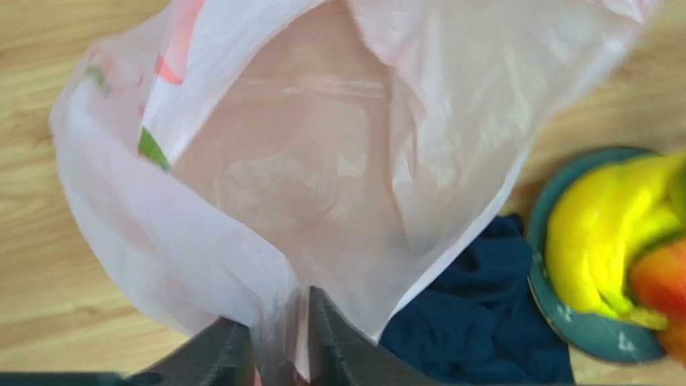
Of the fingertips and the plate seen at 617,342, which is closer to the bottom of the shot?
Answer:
The plate seen at 617,342 is closer to the bottom edge than the fingertips.
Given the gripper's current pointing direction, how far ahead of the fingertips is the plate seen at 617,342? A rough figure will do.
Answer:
0.11 m ahead.
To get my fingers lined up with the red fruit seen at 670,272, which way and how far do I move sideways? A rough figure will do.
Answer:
0.31 m right to line up with the red fruit seen at 670,272.
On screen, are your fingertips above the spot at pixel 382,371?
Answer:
Yes.
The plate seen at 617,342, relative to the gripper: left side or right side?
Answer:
My answer: right.
